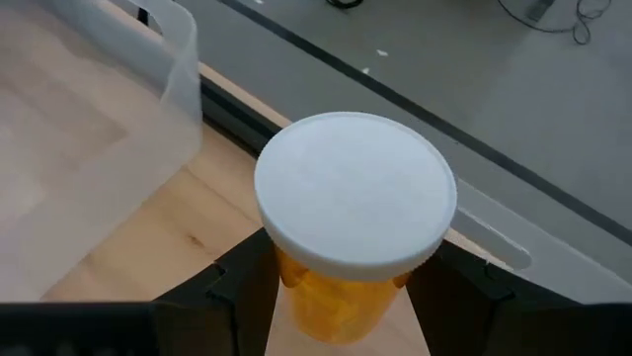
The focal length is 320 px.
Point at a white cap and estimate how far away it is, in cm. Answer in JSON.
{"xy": [356, 189], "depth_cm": 6.9}
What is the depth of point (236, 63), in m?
1.495
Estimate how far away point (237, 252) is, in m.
0.080
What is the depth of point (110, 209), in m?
0.176
